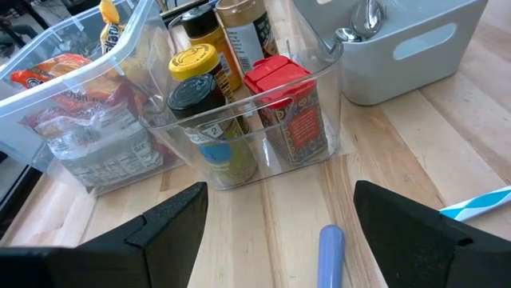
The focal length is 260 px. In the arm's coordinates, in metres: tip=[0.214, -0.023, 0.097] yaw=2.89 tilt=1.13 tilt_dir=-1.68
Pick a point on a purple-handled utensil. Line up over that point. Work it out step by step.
Purple-handled utensil: at (331, 248)
Spot straight below the gripper: (317, 272)
Gap right in the image ≈ 0.013 m
Gap up in the image ≈ 0.015 m
Image right, in the arm's axes = (cos(yaw), sin(yaw)) = (cos(2.89), sin(2.89)) = (-0.969, 0.249)
Image up, in the arm's axes = (-sin(yaw), cos(yaw)) = (-0.249, -0.969)
Move = gap right · image right + gap up · image up = 0.013 · (-0.969, 0.249) + 0.015 · (-0.249, -0.969) = (-0.016, -0.011) m
New position = tip + move = (0.214, -0.023) + (-0.016, -0.011) = (0.198, -0.034) m
Length of the move = √((-0.016)² + (-0.011)²) = 0.019 m
Lined up before the move (within 0.02 m)? 0.019 < 0.02, so yes
